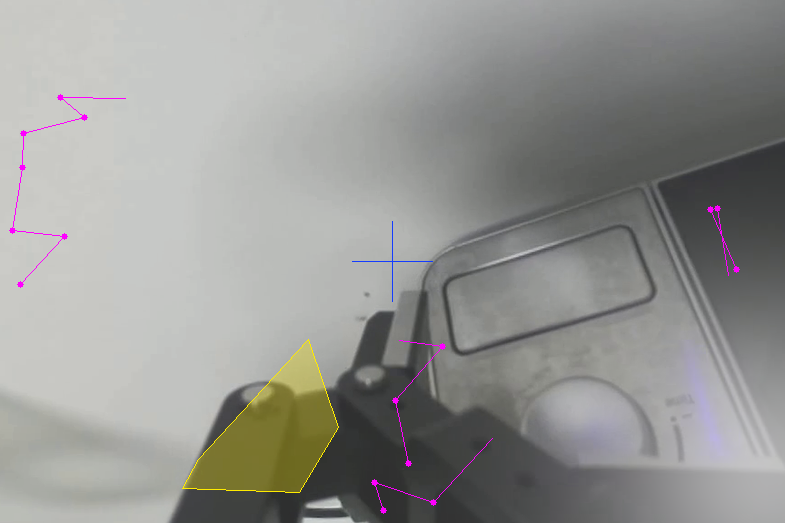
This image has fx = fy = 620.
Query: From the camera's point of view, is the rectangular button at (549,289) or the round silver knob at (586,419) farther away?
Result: rectangular button
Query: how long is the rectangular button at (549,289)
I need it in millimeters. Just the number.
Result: 59
